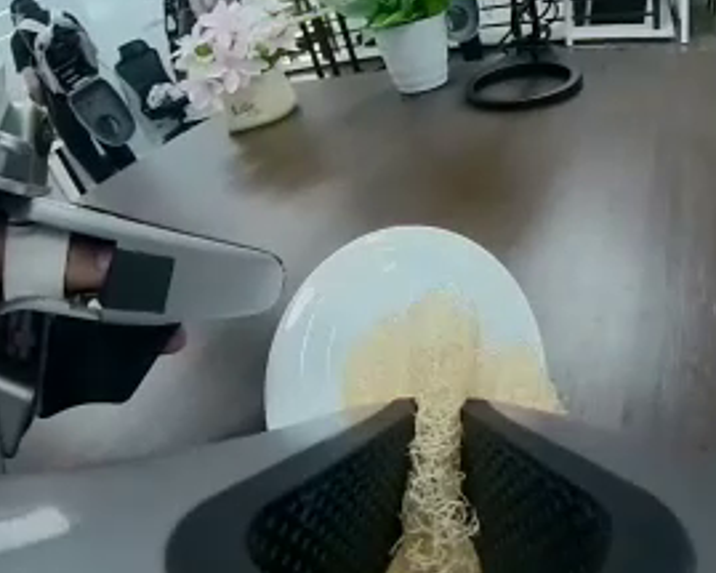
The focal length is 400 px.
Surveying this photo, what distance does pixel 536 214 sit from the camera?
0.238 meters

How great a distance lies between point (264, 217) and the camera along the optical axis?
1.180 ft

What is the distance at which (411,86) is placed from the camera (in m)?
0.503

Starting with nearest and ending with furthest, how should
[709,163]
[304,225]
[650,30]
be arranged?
[709,163], [304,225], [650,30]

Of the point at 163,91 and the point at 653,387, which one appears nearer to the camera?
the point at 653,387

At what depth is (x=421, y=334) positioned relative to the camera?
122mm

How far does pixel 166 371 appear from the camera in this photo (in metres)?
0.244

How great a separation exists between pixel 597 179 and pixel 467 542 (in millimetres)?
240

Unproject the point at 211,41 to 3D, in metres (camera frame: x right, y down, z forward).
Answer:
(-0.218, -0.328, 0.499)

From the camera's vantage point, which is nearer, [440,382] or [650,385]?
[440,382]

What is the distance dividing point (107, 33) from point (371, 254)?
15.592 ft

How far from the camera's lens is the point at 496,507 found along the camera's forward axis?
0.093 m

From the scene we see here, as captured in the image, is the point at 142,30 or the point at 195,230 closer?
the point at 195,230

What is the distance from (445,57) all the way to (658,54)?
0.968 feet

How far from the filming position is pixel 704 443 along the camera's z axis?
11.0cm

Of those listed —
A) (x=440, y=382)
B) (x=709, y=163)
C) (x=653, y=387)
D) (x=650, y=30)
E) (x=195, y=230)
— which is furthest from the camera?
(x=650, y=30)

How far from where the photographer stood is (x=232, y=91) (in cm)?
51.4

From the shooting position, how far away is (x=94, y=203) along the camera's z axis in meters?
0.593

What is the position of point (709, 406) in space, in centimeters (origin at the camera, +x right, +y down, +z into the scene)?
(12.8, 5.2, 11.7)

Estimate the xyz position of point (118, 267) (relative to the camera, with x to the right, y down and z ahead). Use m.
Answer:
(-0.078, -0.004, 0.128)

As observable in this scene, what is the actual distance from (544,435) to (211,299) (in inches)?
4.88

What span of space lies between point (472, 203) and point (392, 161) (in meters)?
0.120

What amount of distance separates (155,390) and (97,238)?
0.453ft
